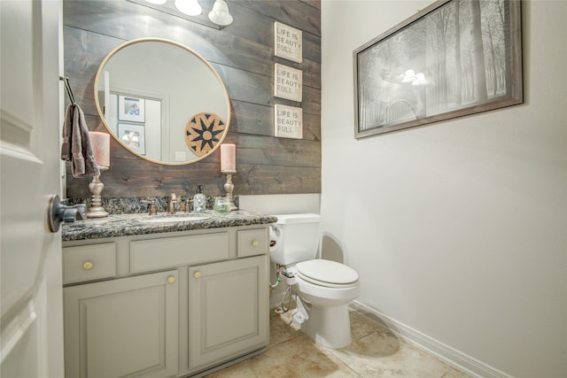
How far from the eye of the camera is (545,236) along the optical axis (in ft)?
3.70

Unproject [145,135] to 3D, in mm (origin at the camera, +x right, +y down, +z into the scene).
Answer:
(-868, -335, 1615)

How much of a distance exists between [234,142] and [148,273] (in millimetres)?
1088

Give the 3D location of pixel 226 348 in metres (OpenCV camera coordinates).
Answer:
(-0.30, 0.85, 1.36)

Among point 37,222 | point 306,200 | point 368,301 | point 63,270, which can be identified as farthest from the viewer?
point 306,200

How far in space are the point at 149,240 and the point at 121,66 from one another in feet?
3.65

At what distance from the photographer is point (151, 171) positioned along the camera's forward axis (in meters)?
1.63

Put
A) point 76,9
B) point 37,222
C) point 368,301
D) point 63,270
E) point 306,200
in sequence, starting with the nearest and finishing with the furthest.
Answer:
1. point 37,222
2. point 63,270
3. point 76,9
4. point 368,301
5. point 306,200

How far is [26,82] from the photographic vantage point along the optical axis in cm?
36

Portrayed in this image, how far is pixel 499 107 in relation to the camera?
1245 mm

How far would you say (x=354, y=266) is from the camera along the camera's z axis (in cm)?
203

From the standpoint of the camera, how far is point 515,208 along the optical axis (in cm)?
121

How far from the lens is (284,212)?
218 centimetres

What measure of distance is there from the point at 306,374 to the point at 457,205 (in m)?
1.24

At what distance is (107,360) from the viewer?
1.08 metres

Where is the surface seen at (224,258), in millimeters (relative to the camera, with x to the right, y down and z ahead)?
(-308, 365, 1338)

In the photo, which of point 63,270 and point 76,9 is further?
point 76,9

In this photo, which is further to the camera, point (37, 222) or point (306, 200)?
point (306, 200)

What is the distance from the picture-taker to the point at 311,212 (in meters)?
2.34

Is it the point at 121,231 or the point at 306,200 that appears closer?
the point at 121,231

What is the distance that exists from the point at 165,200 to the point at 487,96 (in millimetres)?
1913

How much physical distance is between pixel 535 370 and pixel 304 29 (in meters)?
2.65

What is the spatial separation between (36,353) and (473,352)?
1.80m
